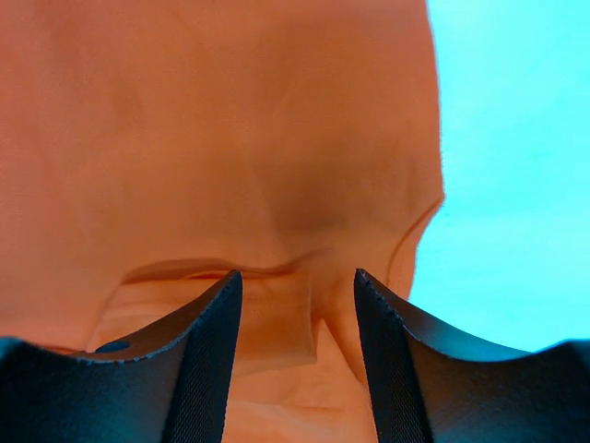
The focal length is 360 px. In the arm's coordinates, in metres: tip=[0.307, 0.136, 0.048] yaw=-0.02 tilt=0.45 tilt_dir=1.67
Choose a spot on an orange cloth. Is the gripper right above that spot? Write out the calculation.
Orange cloth: pixel (187, 140)
Spot straight below the gripper: (304, 232)
Offset right in the image ≈ -0.053 m
Offset up in the image ≈ 0.046 m
Image right, in the arm's axes = (cos(yaw), sin(yaw)) = (cos(-0.02), sin(-0.02)) = (1.000, -0.020)
Image up, in the arm's axes = (-sin(yaw), cos(yaw)) = (0.020, 1.000)
Move = offset right × image right + offset up × image up = -0.053 × (1.000, -0.020) + 0.046 × (0.020, 1.000) = (-0.052, 0.047) m
Target = tip + move = (0.307, 0.136) + (-0.052, 0.047) = (0.255, 0.183) m
Distance to move = √((-0.052)² + 0.047²) = 0.070 m
Lined up (within 0.02 m)? 0.070 ≥ 0.02, so no
